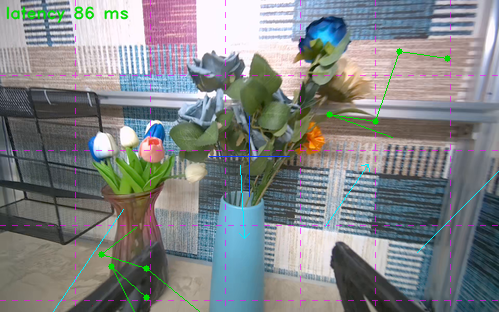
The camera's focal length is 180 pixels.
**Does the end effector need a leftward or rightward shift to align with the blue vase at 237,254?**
Left.

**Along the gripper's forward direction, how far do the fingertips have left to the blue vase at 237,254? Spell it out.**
One hundred thirteen millimetres.

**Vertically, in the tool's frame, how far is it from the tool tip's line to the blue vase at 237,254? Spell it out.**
Down by one hundred sixty-one millimetres.

